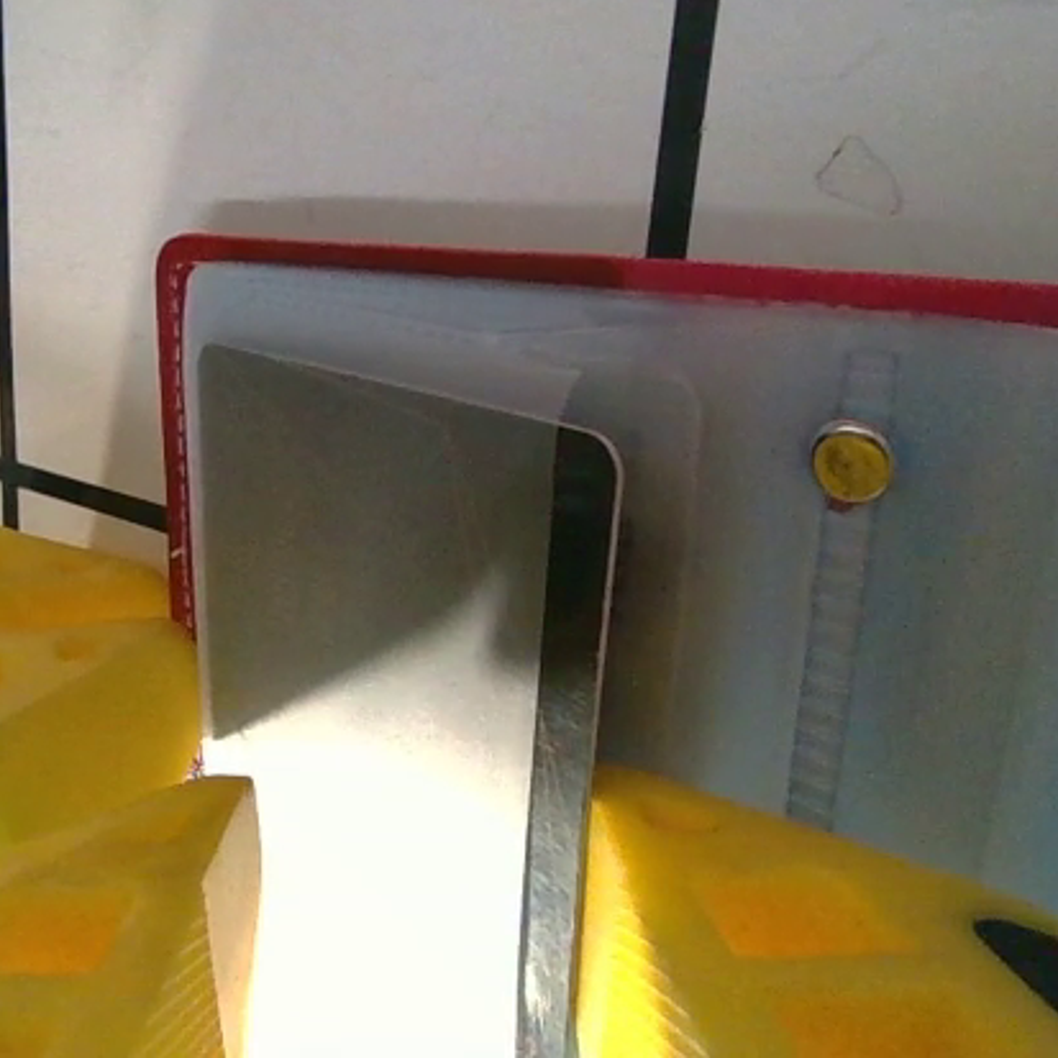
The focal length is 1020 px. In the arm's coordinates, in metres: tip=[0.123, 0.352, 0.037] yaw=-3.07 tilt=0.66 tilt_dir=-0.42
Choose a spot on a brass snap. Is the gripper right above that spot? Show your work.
Brass snap: at (849, 459)
Spot straight below the gripper: (463, 778)
Offset right in the image ≈ 0.032 m
Offset up in the image ≈ 0.034 m
Image right, in the arm's axes = (cos(yaw), sin(yaw)) = (cos(-3.07), sin(-3.07)) = (-0.997, -0.072)
Image up, in the arm's axes = (-sin(yaw), cos(yaw)) = (0.072, -0.997)
Move = offset right * image right + offset up * image up = 0.032 * (-0.997, -0.072) + 0.034 * (0.072, -0.997) = (-0.029, -0.036) m
Goal = tip + move = (0.123, 0.352) + (-0.029, -0.036) = (0.094, 0.316) m
Length of the move = sqrt((-0.029)^2 + (-0.036)^2) = 0.046 m
Lined up (within 0.02 m)? 0.046 >= 0.02, so no
